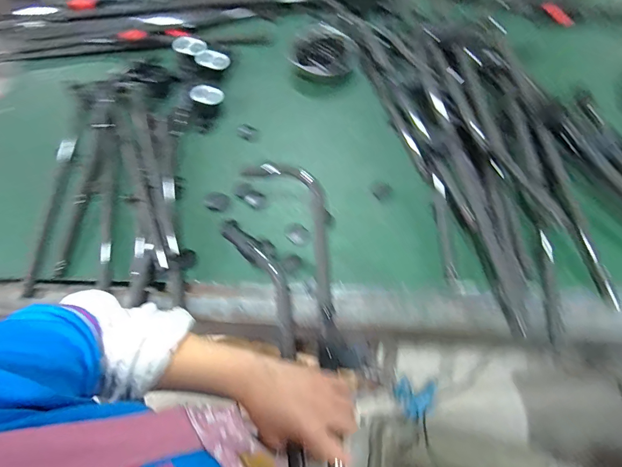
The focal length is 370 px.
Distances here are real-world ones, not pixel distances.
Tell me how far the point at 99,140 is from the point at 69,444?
2.254 ft

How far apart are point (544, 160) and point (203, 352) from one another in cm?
69.6

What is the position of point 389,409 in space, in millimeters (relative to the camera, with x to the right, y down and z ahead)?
(263, 595, 1253)

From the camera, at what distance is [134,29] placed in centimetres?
93.6

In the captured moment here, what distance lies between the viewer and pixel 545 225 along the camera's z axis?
66.8 cm

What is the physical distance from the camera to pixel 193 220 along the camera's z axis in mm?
675

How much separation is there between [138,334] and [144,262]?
28.4cm

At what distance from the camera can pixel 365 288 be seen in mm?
626

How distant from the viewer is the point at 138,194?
26.09 inches

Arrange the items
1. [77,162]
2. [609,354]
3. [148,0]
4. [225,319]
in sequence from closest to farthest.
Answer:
[225,319], [77,162], [148,0], [609,354]

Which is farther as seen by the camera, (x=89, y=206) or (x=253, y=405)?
(x=89, y=206)

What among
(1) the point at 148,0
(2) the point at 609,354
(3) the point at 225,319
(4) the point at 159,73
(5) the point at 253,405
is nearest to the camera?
(5) the point at 253,405

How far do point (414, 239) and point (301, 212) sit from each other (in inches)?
8.29

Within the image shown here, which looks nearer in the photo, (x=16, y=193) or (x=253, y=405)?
(x=253, y=405)

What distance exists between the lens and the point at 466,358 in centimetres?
138.0

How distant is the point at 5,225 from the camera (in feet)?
2.354

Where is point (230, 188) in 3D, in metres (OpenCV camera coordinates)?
(-0.160, -0.089, 0.719)

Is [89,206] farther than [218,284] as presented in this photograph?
Yes

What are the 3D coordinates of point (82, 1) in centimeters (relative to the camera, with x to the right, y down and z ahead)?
(-61.0, -61.6, 95.9)

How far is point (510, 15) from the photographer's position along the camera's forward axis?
99.5 cm

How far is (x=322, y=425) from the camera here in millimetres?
377

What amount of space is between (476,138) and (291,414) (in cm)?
59.8

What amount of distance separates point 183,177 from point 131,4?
57.7cm
